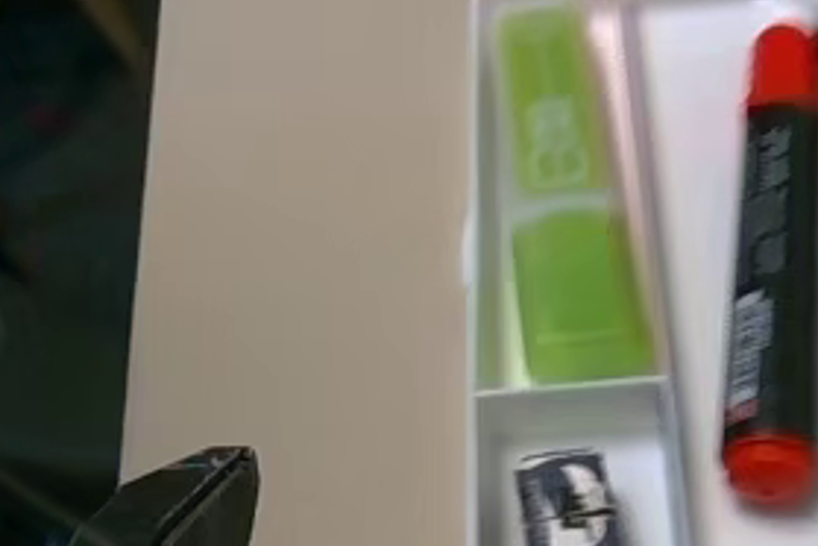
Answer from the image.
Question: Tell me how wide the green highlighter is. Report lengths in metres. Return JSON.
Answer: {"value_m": 0.025}

